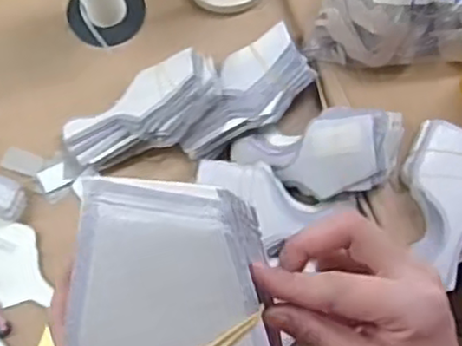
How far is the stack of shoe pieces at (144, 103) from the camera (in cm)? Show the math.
Endpoints: (69, 164), (214, 63)
Actual span ≈ 20.2 cm
Apparent span = √((214 - 69)² + (164 - 63)²) = 177 px
Focal length ≈ 700 px
Distance = focal length · actual span / apparent span = 700 · 20.2 / 177 = 79.9 cm
